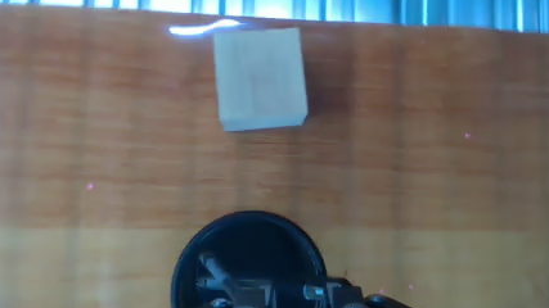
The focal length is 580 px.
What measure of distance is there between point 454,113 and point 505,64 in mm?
60

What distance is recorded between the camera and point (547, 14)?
466 mm

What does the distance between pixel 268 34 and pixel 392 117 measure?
0.123 metres

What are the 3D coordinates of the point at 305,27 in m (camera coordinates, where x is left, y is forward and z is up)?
(-0.024, 0.451, 0.099)

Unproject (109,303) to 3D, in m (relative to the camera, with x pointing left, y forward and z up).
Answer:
(0.116, 0.425, -0.106)

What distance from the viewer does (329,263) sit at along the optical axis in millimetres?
434

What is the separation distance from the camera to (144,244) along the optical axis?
1.410ft

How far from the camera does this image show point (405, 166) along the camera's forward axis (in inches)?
17.50

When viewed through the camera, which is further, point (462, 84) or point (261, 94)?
point (462, 84)

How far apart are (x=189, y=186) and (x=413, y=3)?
0.752 ft

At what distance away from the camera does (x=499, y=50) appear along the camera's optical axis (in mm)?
457

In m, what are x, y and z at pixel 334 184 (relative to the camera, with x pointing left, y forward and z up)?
(-0.046, 0.441, -0.023)

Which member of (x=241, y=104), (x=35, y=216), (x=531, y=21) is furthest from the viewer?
(x=531, y=21)

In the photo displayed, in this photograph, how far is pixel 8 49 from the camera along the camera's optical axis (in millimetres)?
438

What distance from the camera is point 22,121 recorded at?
0.433 m

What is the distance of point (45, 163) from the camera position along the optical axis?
43.2cm

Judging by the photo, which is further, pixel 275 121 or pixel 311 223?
pixel 311 223

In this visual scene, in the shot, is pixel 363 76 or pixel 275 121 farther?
pixel 363 76

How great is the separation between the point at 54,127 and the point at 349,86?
22.0 cm

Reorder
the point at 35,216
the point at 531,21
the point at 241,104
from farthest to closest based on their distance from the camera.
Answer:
the point at 531,21
the point at 35,216
the point at 241,104

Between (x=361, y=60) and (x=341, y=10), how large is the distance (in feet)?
0.145

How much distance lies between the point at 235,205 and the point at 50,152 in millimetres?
139

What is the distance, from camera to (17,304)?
42.2cm
